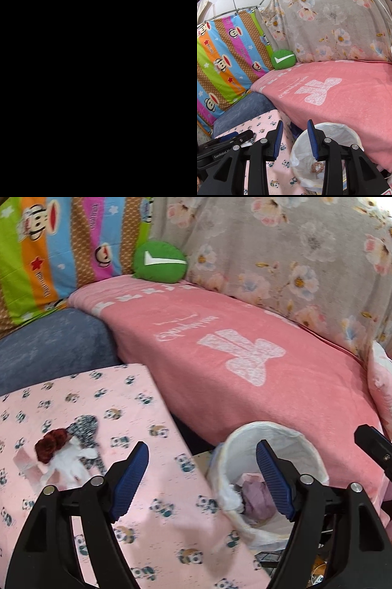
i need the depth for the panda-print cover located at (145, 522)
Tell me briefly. Estimated at 213 millimeters.
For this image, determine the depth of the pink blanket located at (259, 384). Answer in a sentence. Its depth is about 414 millimeters.
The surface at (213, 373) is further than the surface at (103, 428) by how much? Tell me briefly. Just about 112 millimeters.
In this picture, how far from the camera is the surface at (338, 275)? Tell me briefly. Around 514 millimeters.
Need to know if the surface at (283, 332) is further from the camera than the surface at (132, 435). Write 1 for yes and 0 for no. 1
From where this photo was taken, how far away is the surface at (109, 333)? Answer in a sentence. That's 654 millimeters.
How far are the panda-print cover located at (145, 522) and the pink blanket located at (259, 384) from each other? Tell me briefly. Approximately 363 millimeters.
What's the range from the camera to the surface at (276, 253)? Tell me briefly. Somewhere near 635 millimeters.
